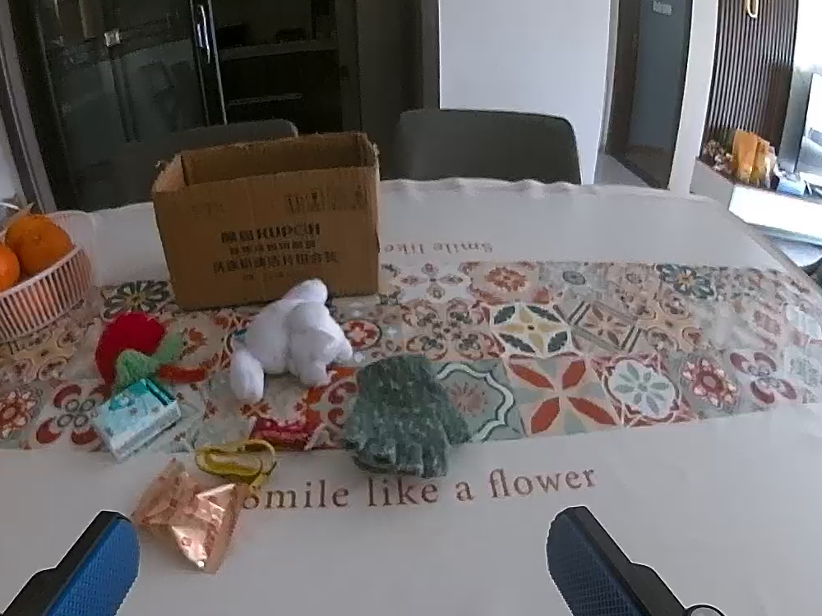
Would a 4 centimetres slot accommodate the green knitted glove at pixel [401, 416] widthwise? Nope
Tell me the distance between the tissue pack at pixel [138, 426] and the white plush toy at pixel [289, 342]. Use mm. 151 millimetres
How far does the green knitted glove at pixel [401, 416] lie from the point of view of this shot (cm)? 38.8 centimetres
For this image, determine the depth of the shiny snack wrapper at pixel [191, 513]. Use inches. 12.9 inches
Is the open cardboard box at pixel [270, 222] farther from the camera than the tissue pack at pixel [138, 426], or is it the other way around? The open cardboard box
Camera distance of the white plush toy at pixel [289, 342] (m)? 0.445 metres
